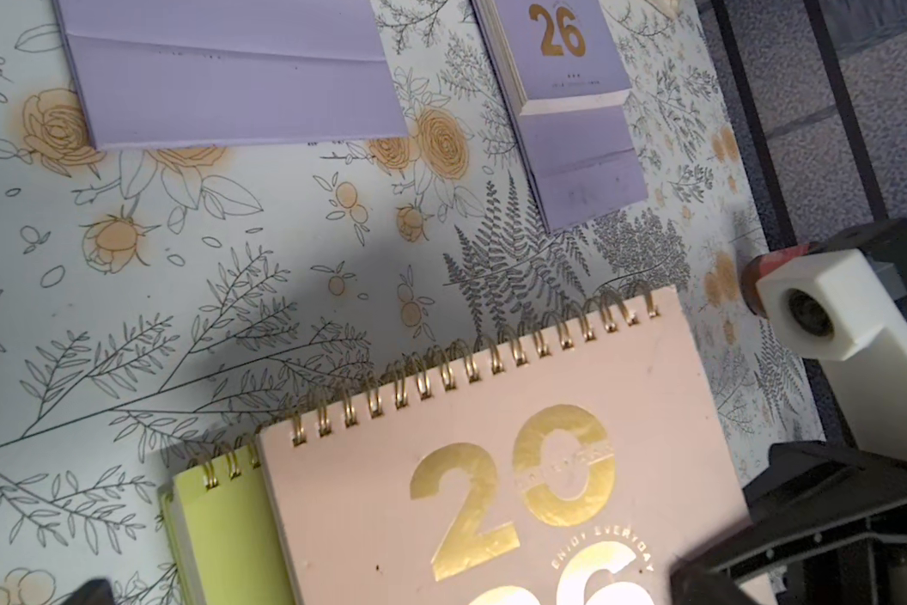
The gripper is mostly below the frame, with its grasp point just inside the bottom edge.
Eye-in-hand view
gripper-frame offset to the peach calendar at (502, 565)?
Right: 3.3 cm, then down: 6.9 cm, then forward: 6.0 cm.
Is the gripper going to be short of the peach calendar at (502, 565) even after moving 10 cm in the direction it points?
No.
